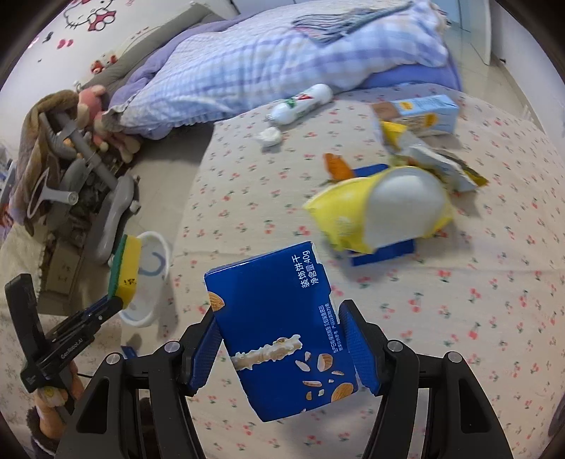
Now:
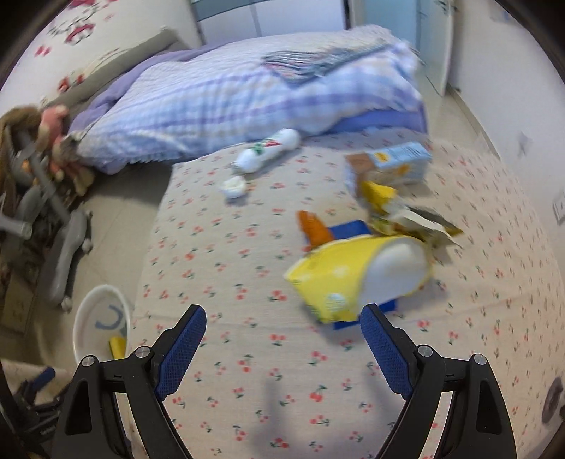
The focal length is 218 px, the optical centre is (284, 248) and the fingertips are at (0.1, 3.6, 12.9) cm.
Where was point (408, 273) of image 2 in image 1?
[423, 209]
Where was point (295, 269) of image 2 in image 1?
[314, 200]
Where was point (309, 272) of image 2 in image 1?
[323, 200]
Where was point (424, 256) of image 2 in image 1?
[439, 193]
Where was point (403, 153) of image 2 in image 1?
[427, 103]
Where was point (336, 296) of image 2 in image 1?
[343, 220]
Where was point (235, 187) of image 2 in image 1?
[270, 136]
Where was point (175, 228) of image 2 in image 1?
[215, 176]
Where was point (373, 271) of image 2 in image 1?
[379, 197]
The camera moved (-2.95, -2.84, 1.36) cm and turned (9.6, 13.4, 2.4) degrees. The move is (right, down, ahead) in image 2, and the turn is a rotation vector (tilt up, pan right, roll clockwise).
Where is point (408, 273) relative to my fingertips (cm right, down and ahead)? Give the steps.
Match in image 1: (423, 209)
Lens distortion: large, but it mostly cancels out here
Without the rotation = (423, 209) rotated by (-9.6, -13.4, -2.4) degrees = (357, 244)
Parallax in x = 357 − 408 = -51 px
Pixels from centre = 357 − 284 = 73 px
Depth = (focal length × move right − pixels from centre × move ahead) / parallax = (218 × (-2.95) − 73 × 1.36) / (-51) = (-643.1 − 99.28) / (-51) = -742.38 / (-51) = 14.6 cm
Right of the camera ≈ 9.5 cm
Down from the camera ≈ 1.8 cm
From the fingertips = (right, down, depth) − fingertips = (9.5, 1.8, 14.6) − (0.1, 3.6, 12.9) = (9.4, -1.8, 1.7) cm
Would closing now pinch that exact spot? no
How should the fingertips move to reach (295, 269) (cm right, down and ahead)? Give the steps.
Match in image 1: (314, 200)
Lens distortion: small
Without the rotation = (314, 200) rotated by (-9.6, -13.4, -2.4) degrees = (261, 237)
Parallax in x = 261 − 295 = -34 px
Pixels from centre = 261 − 284 = -23 px
Depth = (focal length × move right − pixels from centre × move ahead) / parallax = (218 × (-2.95) − (-23) × 1.36) / (-34) = (-643.1 − (-31.28)) / (-34) = -611.82 / (-34) = 18.0 cm
Right of the camera = (x − centre x) × depth / focal length = (295 − 284) × 18.0 / 218 = 0.9 cm
Down from the camera = (y − centre y) × depth / focal length = (269 − 248) × 18.0 / 218 = 1.7 cm
From the fingertips = (right, down, depth) − fingertips = (0.9, 1.7, 18.0) − (0.1, 3.6, 12.9) = (0.8, -1.9, 5.1) cm
Would closing now pinch that exact spot? no
